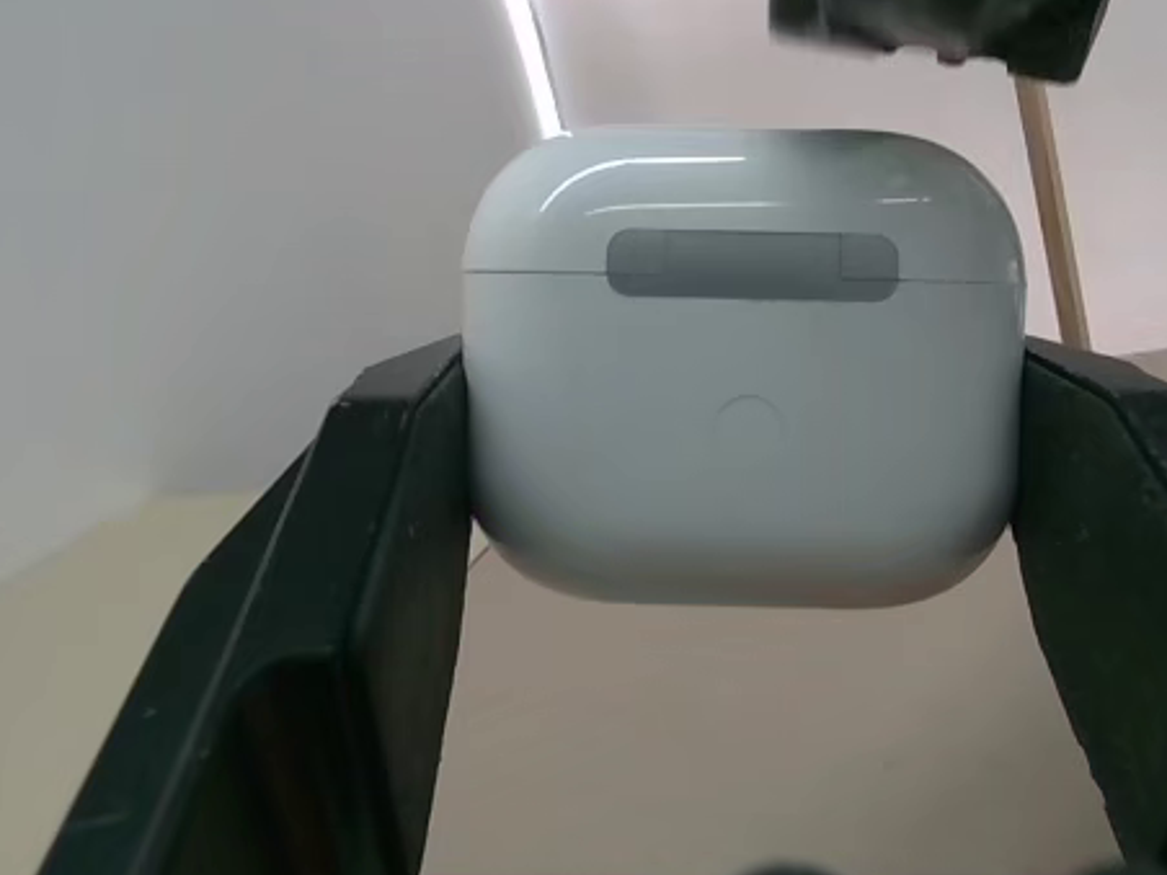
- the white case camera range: 8.7 cm
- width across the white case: 4.8 cm
